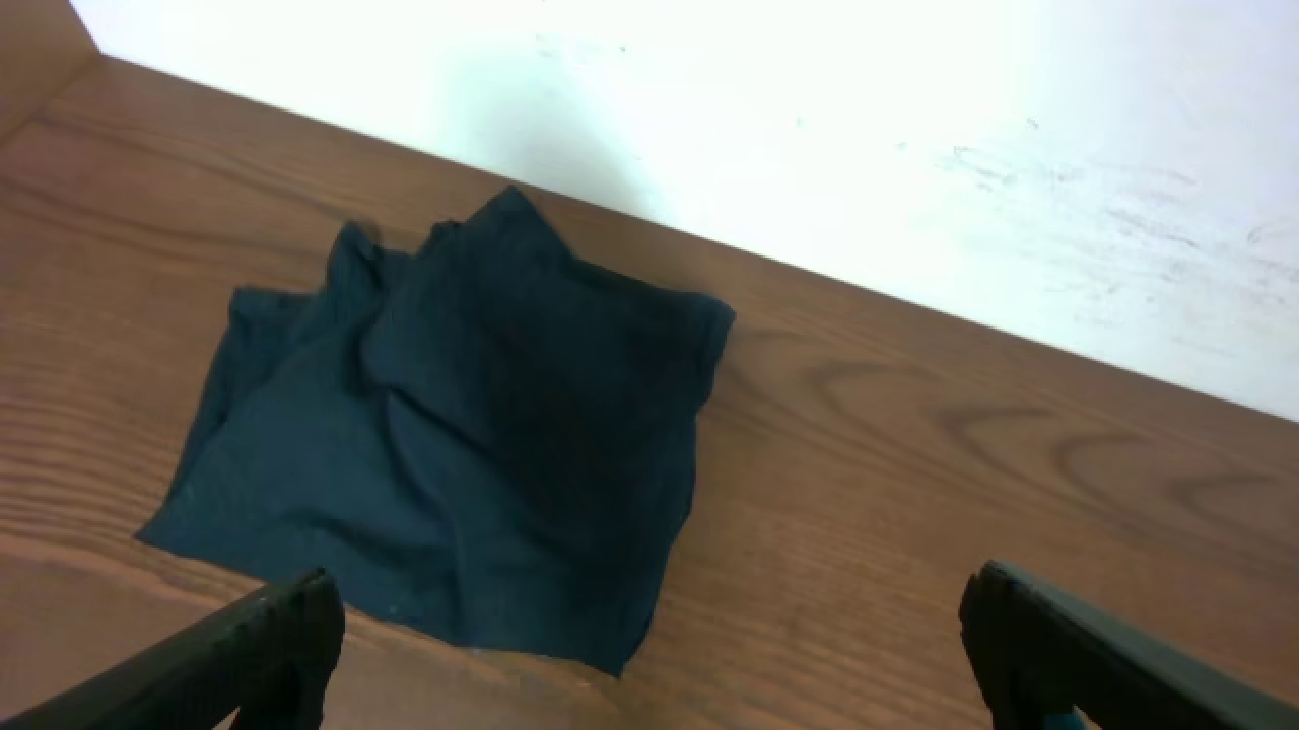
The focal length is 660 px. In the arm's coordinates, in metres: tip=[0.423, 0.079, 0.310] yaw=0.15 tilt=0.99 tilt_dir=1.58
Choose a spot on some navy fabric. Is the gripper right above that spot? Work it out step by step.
Navy fabric: at (439, 447)
Where the gripper would land: (528, 699)
Error right in the image ≈ -0.066 m
Error up in the image ≈ 0.127 m
Image right, in the arm's axes = (cos(yaw), sin(yaw)) = (cos(0.15), sin(0.15)) = (0.989, 0.149)
Image up, in the arm's axes = (-sin(yaw), cos(yaw)) = (-0.149, 0.989)
Move = error right × image right + error up × image up = -0.066 × (0.989, 0.149) + 0.127 × (-0.149, 0.989) = (-0.084, 0.116) m
New position = tip + move = (0.423, 0.079) + (-0.084, 0.116) = (0.339, 0.195) m
Distance to move = √((-0.084)² + 0.116²) = 0.143 m
Lined up (within 0.02 m)? 0.143 ≥ 0.02, so no
